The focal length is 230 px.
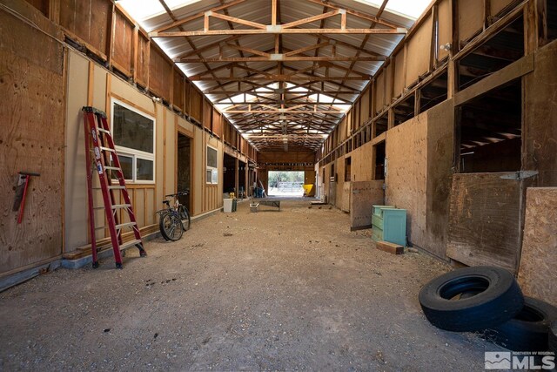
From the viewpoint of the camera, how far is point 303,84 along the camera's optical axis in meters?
8.52

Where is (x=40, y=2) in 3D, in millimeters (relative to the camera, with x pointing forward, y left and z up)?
(2840, 2980, 2299)

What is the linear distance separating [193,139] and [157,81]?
2.08 m

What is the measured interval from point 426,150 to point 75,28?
5752 millimetres

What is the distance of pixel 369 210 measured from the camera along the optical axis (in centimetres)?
570

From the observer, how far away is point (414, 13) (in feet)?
14.7

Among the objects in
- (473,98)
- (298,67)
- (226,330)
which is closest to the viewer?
(226,330)

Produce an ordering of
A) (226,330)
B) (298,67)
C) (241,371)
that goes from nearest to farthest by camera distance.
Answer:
1. (241,371)
2. (226,330)
3. (298,67)

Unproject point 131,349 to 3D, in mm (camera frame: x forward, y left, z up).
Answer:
(1603, 1036, -1156)

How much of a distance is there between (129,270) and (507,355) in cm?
392

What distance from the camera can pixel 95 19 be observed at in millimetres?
3625

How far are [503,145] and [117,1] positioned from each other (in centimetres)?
1099

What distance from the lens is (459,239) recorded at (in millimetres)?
3039

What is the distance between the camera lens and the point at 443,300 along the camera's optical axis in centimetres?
190

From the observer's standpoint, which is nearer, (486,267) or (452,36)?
(486,267)

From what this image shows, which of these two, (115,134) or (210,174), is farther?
(210,174)

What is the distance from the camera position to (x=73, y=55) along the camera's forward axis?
3.15 metres

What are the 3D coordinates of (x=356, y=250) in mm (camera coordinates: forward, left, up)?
(4121, -1415, -1170)

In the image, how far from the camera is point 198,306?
7.23 ft

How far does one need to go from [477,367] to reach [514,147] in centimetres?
856

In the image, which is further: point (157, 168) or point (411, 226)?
point (157, 168)

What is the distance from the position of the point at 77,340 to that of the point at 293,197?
18.3m

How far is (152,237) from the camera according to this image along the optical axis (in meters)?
4.85
